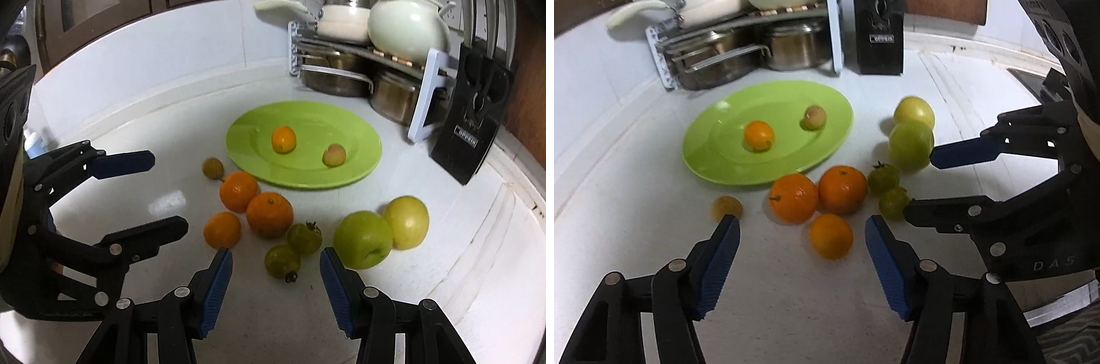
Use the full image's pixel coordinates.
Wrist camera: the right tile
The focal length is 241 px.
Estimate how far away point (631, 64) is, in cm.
39.5
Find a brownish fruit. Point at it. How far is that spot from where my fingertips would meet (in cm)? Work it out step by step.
Where the fingertips would meet: at (801, 219), depth ≈ 13.1 cm
Brownish fruit: at (815, 117), depth ≈ 27.8 cm
Forward = object depth - fingertip depth = 27.8 - 13.1 = 14.7 cm
Right of the fingertips ≈ 1.5 cm
Down from the fingertips ≈ -8.1 cm
Straight-line distance = √(forward² + right² + down²) = √(14.7² + 1.5² + (-8.1)²) = 16.9 cm
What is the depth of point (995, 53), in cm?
43.3
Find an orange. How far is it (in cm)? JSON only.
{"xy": [831, 236], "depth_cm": 16.0}
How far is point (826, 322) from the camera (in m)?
0.14
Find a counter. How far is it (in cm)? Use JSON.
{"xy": [609, 204], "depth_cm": 24.3}
